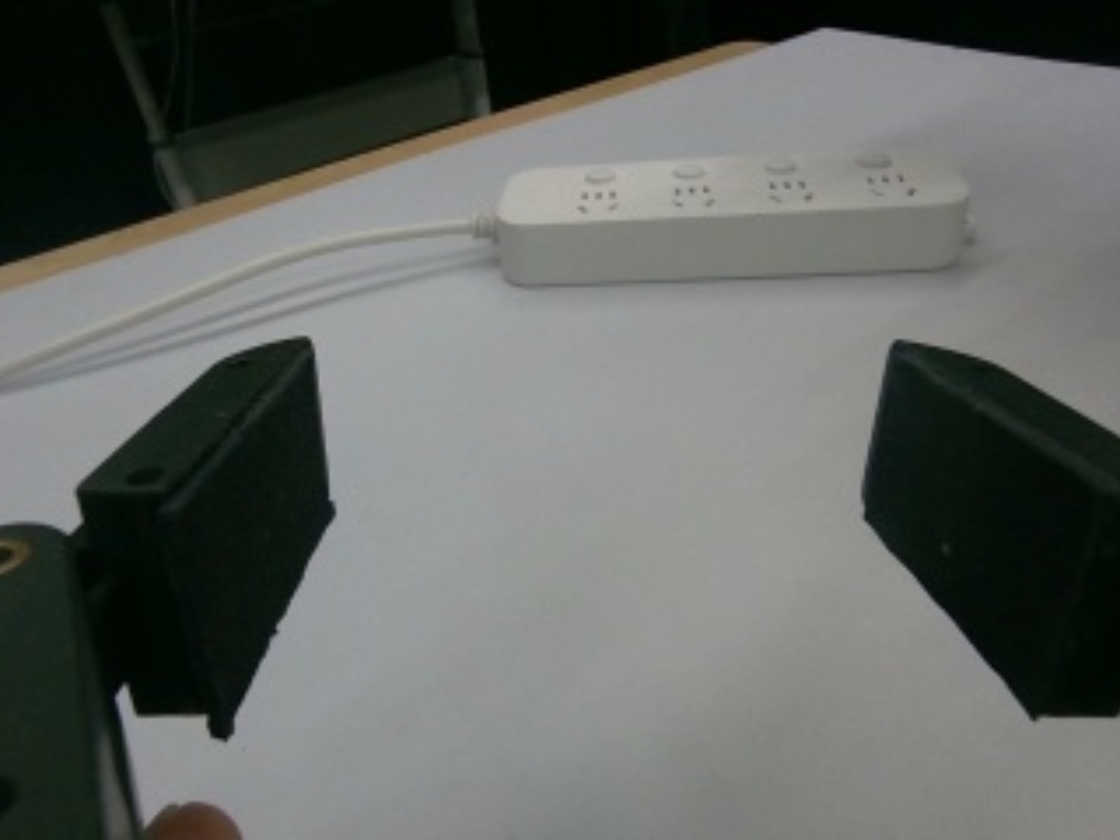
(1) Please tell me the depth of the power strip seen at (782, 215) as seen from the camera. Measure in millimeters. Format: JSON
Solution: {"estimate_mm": 315}
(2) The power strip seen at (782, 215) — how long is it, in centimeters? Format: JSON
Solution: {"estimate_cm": 19.4}
